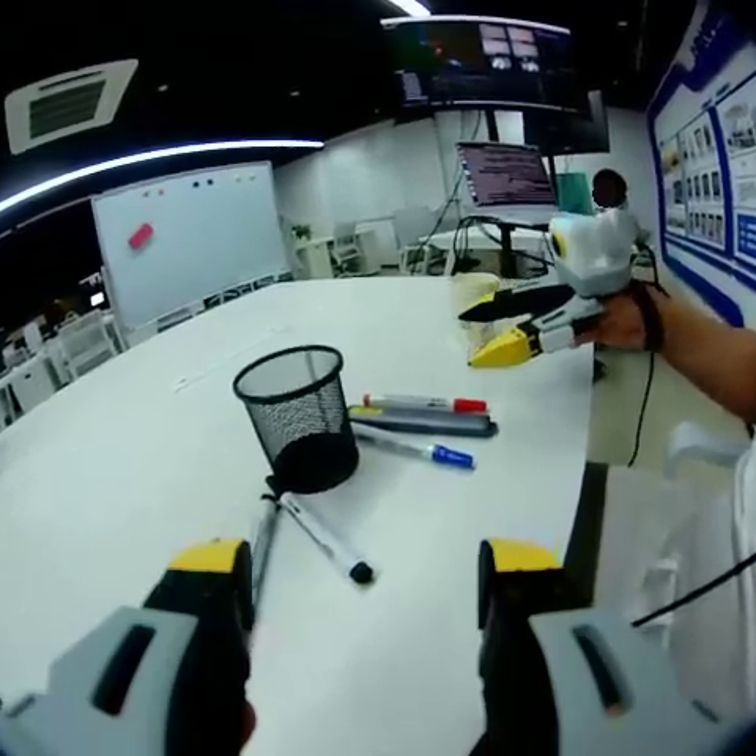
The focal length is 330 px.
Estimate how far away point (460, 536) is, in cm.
20.2
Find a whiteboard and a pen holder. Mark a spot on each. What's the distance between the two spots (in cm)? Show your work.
Whiteboard: pixel (214, 237), depth ≈ 125.6 cm
Pen holder: pixel (301, 440), depth ≈ 23.8 cm
Offset in the image plane ≈ 92.4 cm
Depth offset = 125.6 - 23.8 = 101.8 cm
Total distance = √(offset in the image plane² + depth offset²) = √(92.4² + 101.8²) = 137.5 cm
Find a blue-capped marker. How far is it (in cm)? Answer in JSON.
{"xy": [378, 437], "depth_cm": 30.2}
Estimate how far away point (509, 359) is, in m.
0.277
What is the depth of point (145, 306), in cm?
109.5
